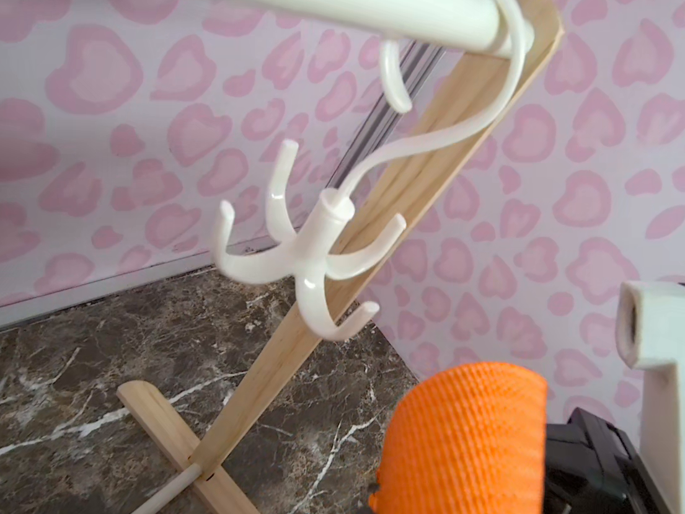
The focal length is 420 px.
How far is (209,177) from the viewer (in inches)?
21.06

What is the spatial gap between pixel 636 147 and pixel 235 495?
59.6cm

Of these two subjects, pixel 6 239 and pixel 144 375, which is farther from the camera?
pixel 144 375

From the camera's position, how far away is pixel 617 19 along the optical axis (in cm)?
48.0

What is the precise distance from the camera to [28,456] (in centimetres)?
38.0

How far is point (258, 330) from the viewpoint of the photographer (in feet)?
1.914

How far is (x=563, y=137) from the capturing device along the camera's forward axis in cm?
54.0

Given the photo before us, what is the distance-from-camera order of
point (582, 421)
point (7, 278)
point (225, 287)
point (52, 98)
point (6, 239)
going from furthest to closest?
point (225, 287)
point (7, 278)
point (6, 239)
point (52, 98)
point (582, 421)

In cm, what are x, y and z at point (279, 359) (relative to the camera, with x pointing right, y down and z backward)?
(-4.3, 6.8, -29.2)

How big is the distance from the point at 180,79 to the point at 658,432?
0.435 meters

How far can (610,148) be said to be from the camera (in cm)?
50.9

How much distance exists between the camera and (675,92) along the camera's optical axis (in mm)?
459

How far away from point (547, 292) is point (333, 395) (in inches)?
13.53

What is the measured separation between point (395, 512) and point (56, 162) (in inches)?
16.74

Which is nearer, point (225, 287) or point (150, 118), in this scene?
point (150, 118)

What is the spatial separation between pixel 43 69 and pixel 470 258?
546mm

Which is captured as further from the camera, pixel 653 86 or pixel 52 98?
pixel 653 86

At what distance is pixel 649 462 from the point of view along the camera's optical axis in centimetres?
16.2

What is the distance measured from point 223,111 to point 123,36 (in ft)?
0.421

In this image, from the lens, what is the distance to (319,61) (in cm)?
51.0

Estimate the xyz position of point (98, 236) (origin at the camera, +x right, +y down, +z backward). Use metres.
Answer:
(-0.264, -0.018, -0.487)

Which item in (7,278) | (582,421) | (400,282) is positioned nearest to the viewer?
(582,421)

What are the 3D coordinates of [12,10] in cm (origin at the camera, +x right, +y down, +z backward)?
(-20.7, -14.5, -29.7)
